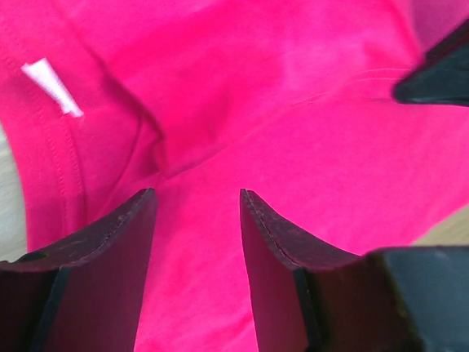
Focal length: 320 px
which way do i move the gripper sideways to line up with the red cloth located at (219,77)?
right
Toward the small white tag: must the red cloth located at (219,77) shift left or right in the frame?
left
